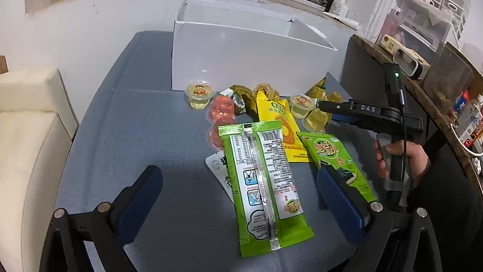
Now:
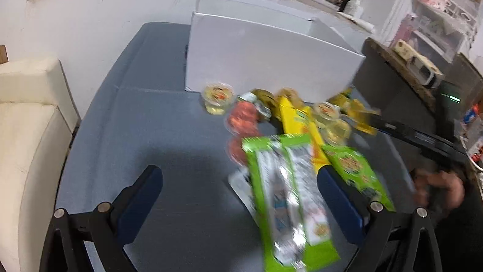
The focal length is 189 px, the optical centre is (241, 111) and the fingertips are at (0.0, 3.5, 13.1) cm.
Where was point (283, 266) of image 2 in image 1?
[257, 240]
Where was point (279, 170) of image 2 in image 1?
[250, 151]
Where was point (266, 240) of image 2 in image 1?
[240, 215]
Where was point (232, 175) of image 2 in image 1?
[211, 158]
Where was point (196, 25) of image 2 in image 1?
[178, 33]
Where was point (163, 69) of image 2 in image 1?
[153, 72]
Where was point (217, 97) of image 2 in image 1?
[198, 93]
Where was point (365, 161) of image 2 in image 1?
[342, 146]
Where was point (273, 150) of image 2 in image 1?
[246, 134]
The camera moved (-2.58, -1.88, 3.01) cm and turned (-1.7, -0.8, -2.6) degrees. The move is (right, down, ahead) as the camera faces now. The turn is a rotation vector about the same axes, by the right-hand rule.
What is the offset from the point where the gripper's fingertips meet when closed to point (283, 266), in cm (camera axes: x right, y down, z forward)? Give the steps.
Match in image 1: (257, 240)
Lens distortion: too large to triangulate
Depth by eye ~ 12.6 cm
Right of the camera ~ 3.9 cm
Down from the camera ~ 14.0 cm
From the fingertips = (right, down, depth) - fingertips = (3.9, 14.0, 12.6) - (0.0, 3.5, 13.1) = (3.9, 10.5, -0.5) cm
Between the fingers? no
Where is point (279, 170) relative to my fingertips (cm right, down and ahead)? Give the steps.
Match in image 1: (250, 151)
Lens distortion: small
Without the rotation = (250, 151) rotated by (1.7, 0.8, 2.6) degrees = (251, 146)
Parallax in x = 251 - 279 = -28 px
Pixels from centre = 251 - 241 = 10 px
Depth = (focal length * move right - pixels from centre * move ahead) / parallax = (189 * (-2.58) - 10 * 3.01) / (-28) = (-487.62 - 30.1) / (-28) = -517.72 / (-28) = 18.5 cm
Right of the camera ~ 3.9 cm
Down from the camera ~ 6.0 cm
From the fingertips = (right, down, depth) - fingertips = (3.9, 6.0, 18.5) - (0.0, 3.5, 13.1) = (3.9, 2.5, 5.4) cm
Between the fingers? no
